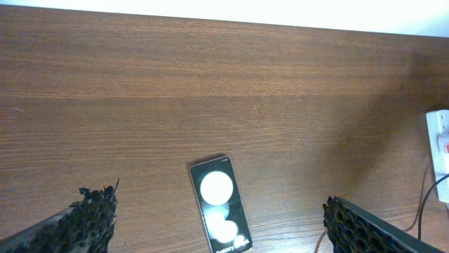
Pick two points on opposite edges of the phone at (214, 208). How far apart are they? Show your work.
True span ≈ 7.1 cm
Edge pixels: (200, 212), (240, 202)
Apparent span = √((240 − 200)² + (212 − 202)²) = 41 px
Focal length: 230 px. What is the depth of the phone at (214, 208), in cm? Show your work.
Distance = focal length × true span / apparent span = 230 × 7.1 / 41 = 39.8 cm
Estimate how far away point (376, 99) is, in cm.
50.5
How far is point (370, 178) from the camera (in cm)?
47.5
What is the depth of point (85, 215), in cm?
7.7
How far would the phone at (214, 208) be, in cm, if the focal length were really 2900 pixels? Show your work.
Distance = focal length × true span / apparent span = 2900 × 7.1 / 41 = 502.2 cm
